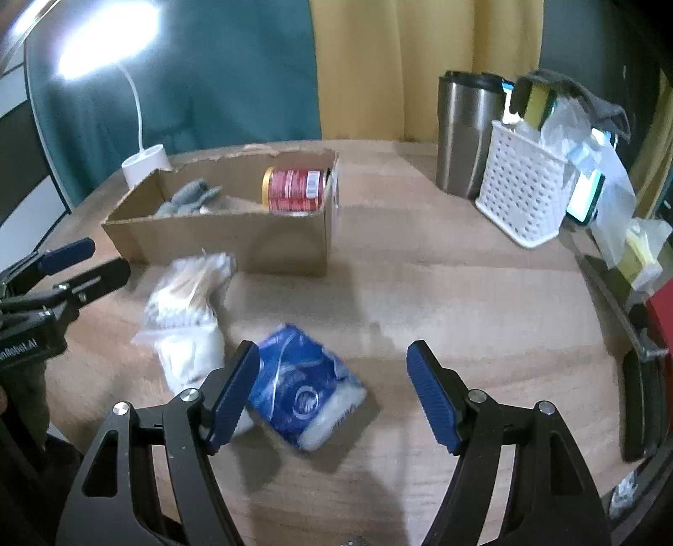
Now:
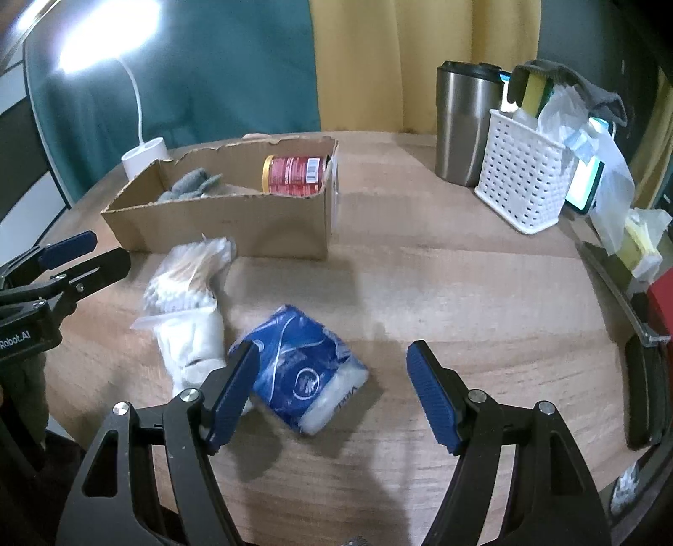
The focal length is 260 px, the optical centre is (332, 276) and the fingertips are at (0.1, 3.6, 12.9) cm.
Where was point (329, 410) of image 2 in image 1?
[328, 428]
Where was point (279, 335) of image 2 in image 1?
[279, 354]
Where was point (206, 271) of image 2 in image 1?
[206, 287]
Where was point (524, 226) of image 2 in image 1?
[525, 240]
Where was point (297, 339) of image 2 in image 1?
[297, 358]
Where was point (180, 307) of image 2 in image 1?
[180, 323]
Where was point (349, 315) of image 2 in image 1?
[349, 333]
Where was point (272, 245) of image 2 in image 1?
[271, 260]
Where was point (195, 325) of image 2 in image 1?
[196, 343]
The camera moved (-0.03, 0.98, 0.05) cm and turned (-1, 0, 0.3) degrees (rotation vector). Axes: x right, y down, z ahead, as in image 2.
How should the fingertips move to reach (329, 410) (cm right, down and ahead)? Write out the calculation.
Same point in image 1: (328, 428)
Lens distortion: too large to triangulate
Depth: about 13.2 cm
Right of the camera: about -0.1 cm
Down from the camera: about 7.5 cm
Offset = (right, down, depth) - fingertips = (-0.1, 7.5, 13.2) - (0.1, 3.6, 12.9) = (-0.2, 3.9, 0.3) cm
Between the fingers? no
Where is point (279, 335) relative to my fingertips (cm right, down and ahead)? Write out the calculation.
Same point in image 1: (279, 354)
Lens distortion: too large to triangulate
Depth: about 16.0 cm
Right of the camera: about -3.4 cm
Down from the camera: about 3.7 cm
Offset = (right, down, depth) - fingertips = (-3.4, 3.7, 16.0) - (0.1, 3.6, 12.9) = (-3.5, 0.1, 3.1) cm
Between the fingers? no
